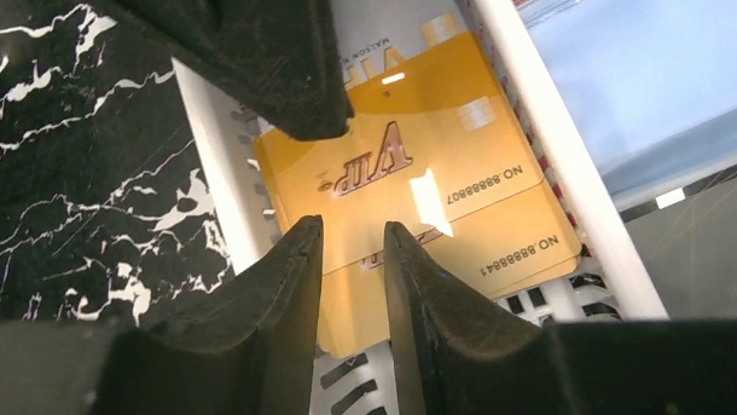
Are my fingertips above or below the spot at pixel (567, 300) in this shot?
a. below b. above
b
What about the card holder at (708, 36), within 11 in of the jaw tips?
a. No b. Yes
b
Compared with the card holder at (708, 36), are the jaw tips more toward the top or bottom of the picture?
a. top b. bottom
b
